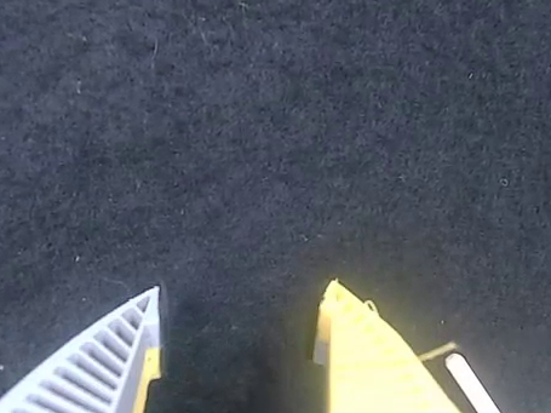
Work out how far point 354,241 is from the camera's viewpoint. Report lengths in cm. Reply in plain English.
Point 354,241 sits 16.2 cm from the camera.

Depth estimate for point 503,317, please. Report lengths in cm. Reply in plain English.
The camera sees point 503,317 at a depth of 17.7 cm.

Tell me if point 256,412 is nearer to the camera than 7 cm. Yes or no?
no

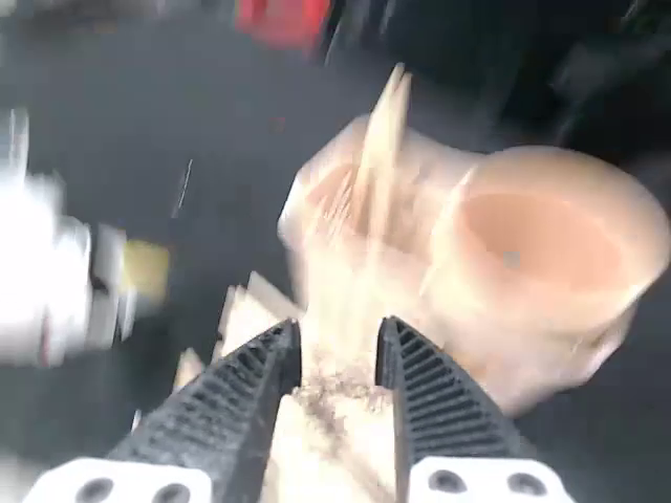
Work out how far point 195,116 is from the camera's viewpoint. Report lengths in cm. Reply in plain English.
Point 195,116 sits 44.6 cm from the camera.

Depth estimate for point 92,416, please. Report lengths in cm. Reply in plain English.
The camera sees point 92,416 at a depth of 30.9 cm.

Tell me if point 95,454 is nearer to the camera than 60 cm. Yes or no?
yes

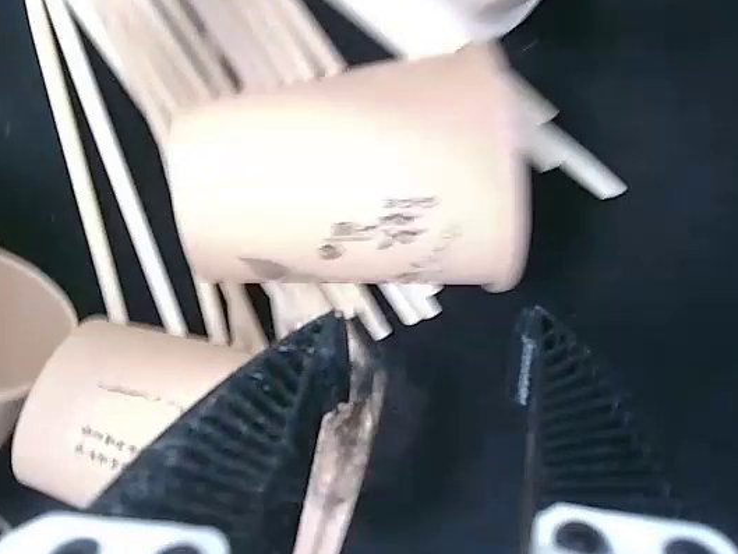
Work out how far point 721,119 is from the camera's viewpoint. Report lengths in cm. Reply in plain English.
Point 721,119 sits 22.5 cm from the camera.

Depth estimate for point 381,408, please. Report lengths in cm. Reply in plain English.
The camera sees point 381,408 at a depth of 24.2 cm.

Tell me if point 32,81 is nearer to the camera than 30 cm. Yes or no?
yes

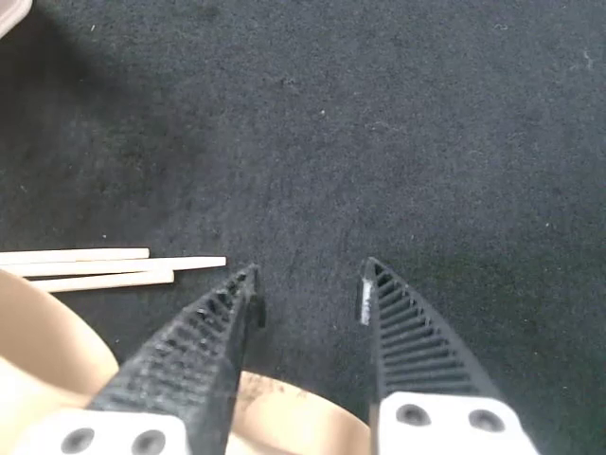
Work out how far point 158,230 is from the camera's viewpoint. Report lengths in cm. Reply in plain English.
Point 158,230 sits 20.4 cm from the camera.

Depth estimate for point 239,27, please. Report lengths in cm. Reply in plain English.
The camera sees point 239,27 at a depth of 22.8 cm.

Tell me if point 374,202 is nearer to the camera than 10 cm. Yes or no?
no

